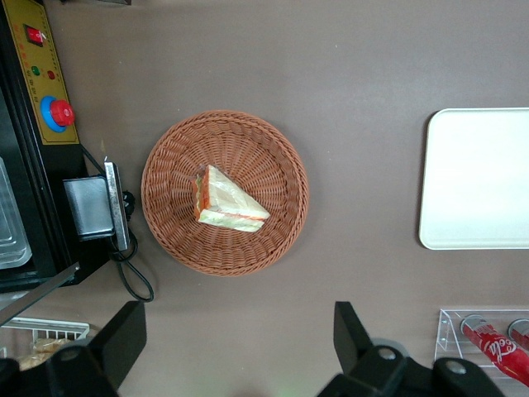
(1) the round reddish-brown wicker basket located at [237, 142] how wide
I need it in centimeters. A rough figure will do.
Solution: about 29 cm
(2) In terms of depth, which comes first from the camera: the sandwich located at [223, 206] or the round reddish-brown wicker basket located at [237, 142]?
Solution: the sandwich
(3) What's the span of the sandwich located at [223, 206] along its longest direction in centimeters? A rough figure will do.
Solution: about 14 cm
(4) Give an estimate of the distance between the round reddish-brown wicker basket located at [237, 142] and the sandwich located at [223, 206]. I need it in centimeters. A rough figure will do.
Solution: about 14 cm
